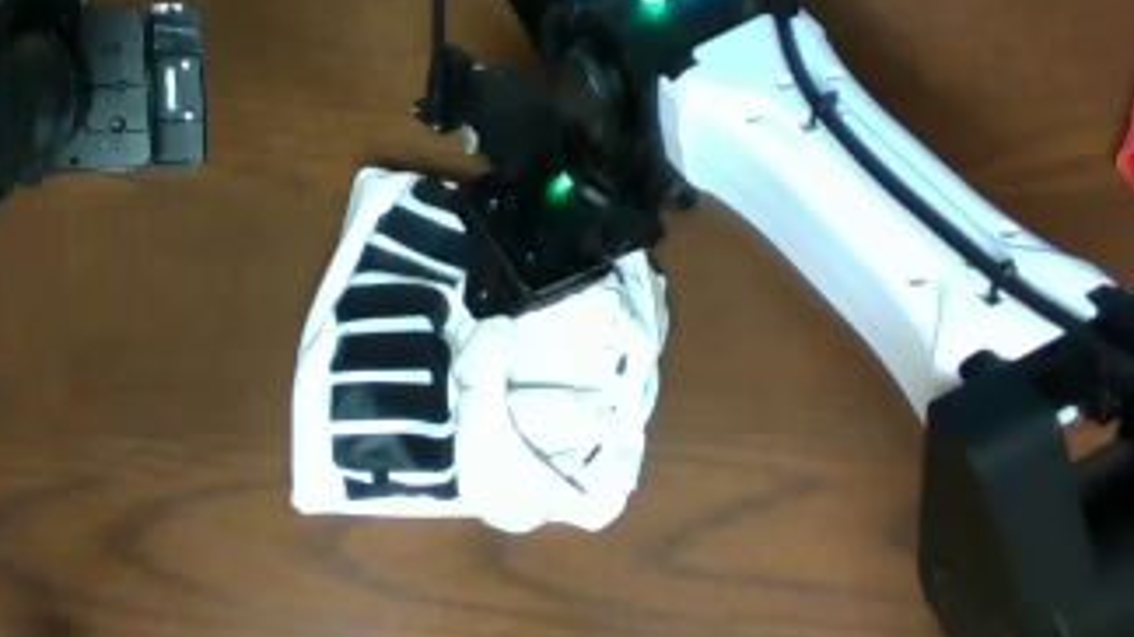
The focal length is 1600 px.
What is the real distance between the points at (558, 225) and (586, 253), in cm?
2.5
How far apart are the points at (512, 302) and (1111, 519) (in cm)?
31.3
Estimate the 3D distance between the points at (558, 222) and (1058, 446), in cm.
31.3
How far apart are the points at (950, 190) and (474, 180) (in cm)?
27.3
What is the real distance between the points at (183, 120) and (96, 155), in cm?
4.0
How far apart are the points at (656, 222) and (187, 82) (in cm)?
26.5
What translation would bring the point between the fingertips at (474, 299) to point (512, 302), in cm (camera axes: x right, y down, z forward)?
1.4, 0.0, -9.8
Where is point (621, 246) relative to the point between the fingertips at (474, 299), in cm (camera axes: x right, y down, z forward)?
6.9, -2.7, -7.3
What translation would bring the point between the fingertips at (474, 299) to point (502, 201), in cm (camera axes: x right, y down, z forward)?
0.9, -4.8, -9.2
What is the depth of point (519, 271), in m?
0.746
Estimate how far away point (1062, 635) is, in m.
0.489
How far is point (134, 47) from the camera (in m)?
0.633
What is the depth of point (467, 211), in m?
0.757
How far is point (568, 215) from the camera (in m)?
0.741
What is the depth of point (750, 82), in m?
0.584
